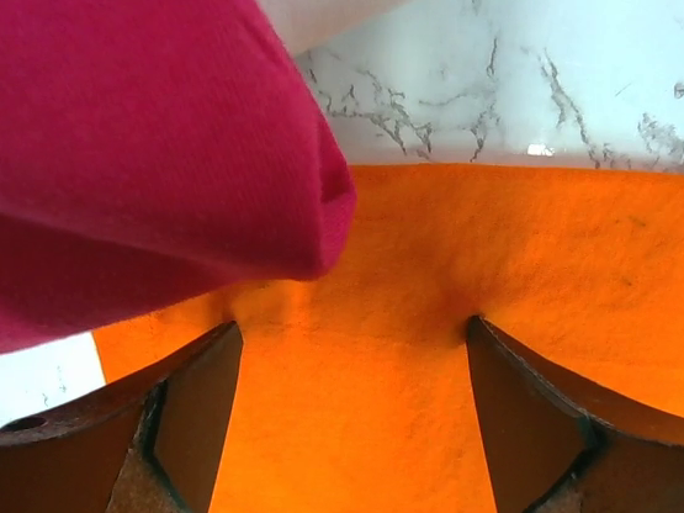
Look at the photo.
Query: Pixel column 414, row 133 is less than 3 inches from camera, true? Reply YES or NO.
Result: NO
Query: quick q: pixel column 377, row 86 under 2 inches from the cam? Reply YES or NO.
Result: NO
Query: What distance is there between pixel column 131, row 264 and pixel column 377, row 86? (in inches)
Result: The distance is about 2.9 inches.
Query: i need the depth for pixel column 651, row 75
(in inches)
Result: Looks like 4.4 inches.
Query: Estimate how far from the lens pixel column 555, row 196 is. (in inches)
Result: Depth: 5.0 inches.
